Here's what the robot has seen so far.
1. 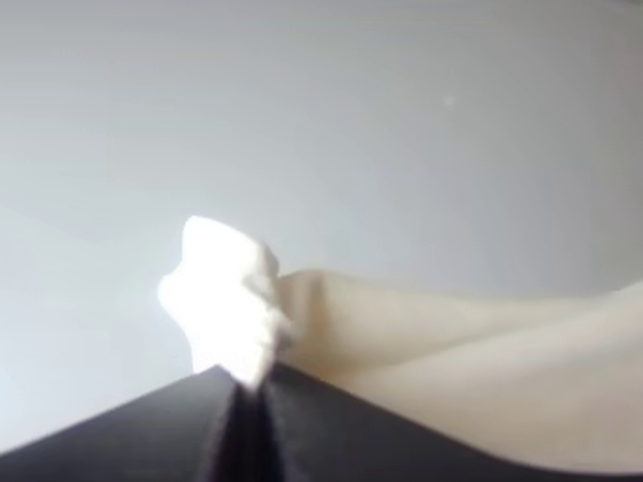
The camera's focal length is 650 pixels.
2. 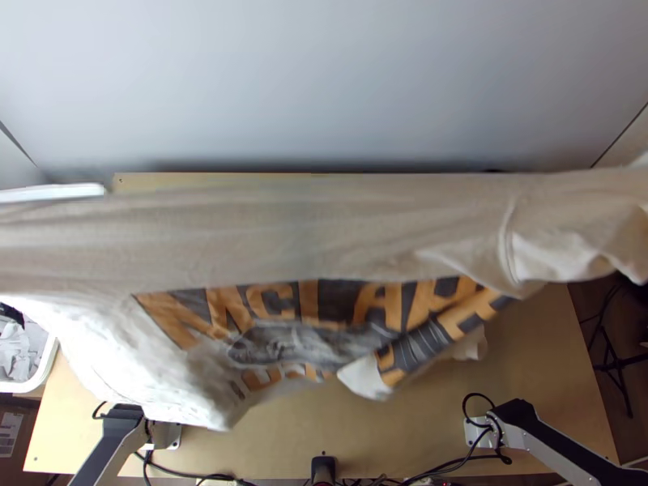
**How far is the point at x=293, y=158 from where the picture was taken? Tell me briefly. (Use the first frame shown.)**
77.1 centimetres or so.

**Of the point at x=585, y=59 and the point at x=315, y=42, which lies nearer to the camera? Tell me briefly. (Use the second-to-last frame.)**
The point at x=315, y=42, I think.

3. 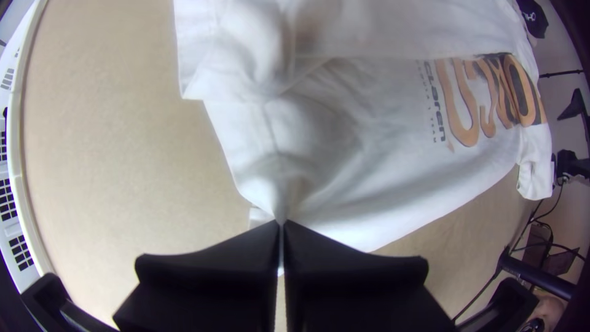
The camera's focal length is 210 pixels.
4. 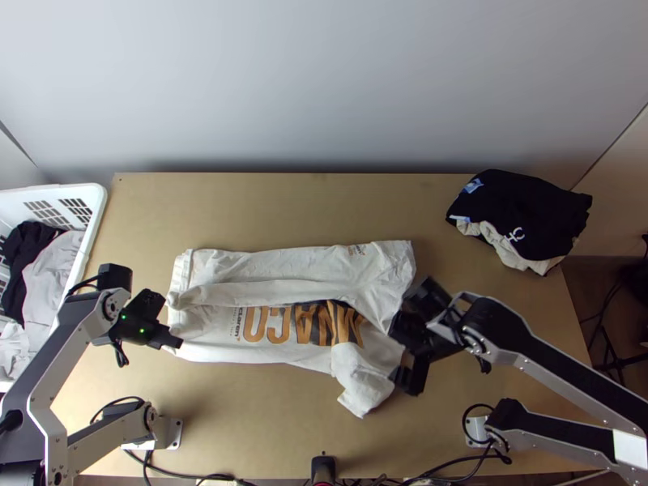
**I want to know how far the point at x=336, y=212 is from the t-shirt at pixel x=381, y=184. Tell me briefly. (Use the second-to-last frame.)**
I'd say 3.9 centimetres.

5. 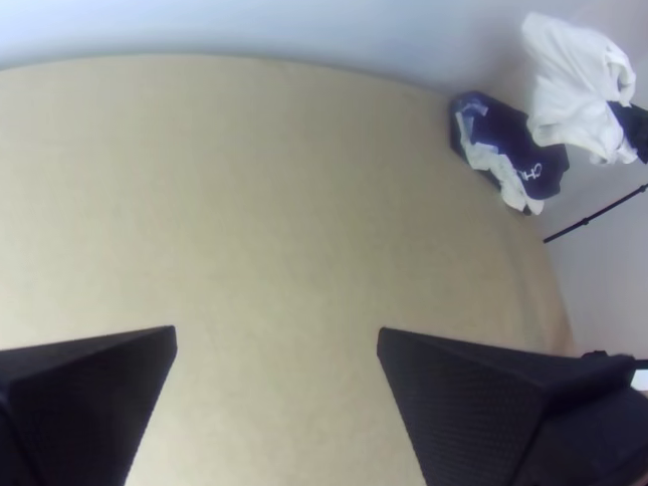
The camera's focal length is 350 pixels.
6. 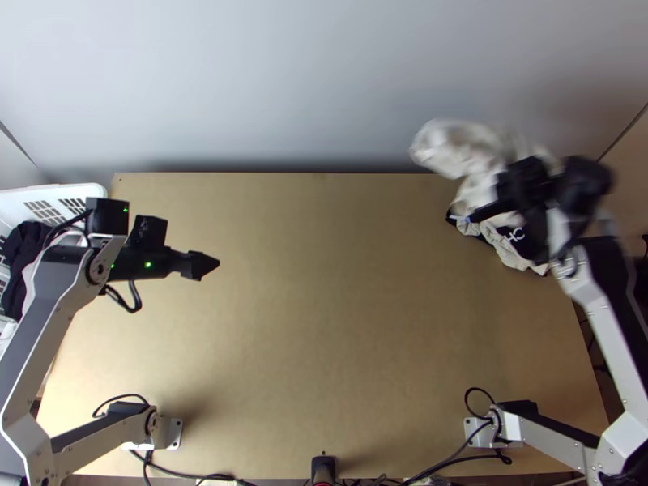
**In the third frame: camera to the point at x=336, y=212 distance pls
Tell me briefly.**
Maybe 13.3 centimetres.

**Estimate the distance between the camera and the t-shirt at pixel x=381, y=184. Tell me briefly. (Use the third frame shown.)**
Approximately 13.7 centimetres.

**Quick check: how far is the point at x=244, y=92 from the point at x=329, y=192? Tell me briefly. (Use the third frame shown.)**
~8.2 centimetres

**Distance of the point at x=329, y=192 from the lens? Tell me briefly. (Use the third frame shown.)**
Roughly 13.2 centimetres.

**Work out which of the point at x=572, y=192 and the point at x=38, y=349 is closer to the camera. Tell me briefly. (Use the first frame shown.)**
The point at x=38, y=349, by the look of it.

